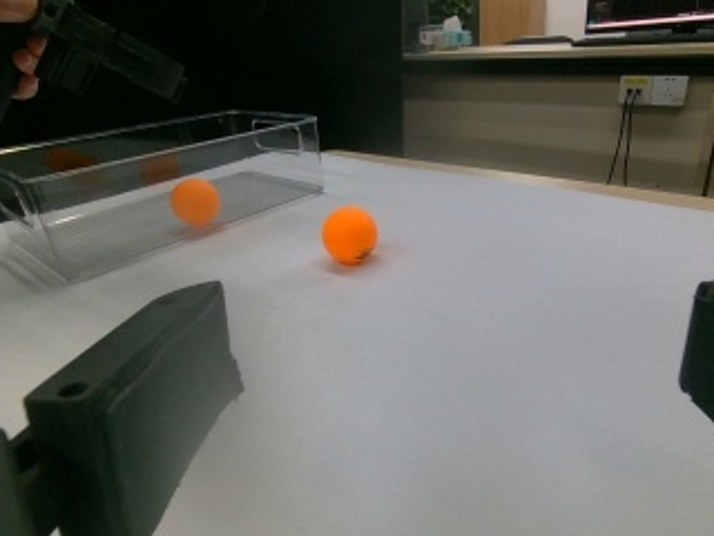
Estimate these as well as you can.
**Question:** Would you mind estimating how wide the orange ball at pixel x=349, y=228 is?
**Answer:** approximately 0.039m

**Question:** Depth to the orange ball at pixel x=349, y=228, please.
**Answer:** approximately 0.334m

